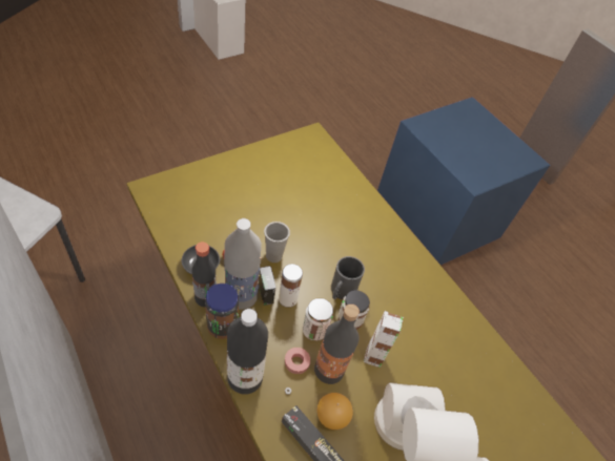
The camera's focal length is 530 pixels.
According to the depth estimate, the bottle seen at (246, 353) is 1.08 m from the camera.
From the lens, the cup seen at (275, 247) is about 1.44 m away.
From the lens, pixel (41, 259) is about 2.30 m away.
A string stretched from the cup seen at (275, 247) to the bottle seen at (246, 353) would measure 0.42 m.
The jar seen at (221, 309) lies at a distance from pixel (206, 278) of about 0.10 m.
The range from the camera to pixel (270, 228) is 1.46 m.
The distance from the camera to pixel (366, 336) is 1.40 m.
